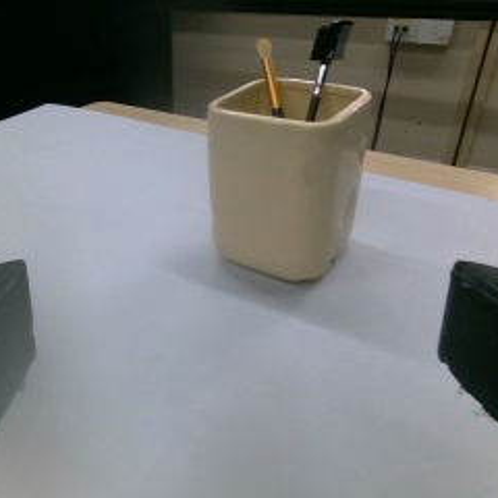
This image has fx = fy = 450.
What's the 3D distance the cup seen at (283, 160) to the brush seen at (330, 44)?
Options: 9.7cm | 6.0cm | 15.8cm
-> 9.7cm
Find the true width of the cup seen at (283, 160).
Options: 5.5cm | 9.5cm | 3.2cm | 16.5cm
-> 9.5cm
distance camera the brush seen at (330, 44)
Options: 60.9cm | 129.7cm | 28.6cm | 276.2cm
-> 28.6cm
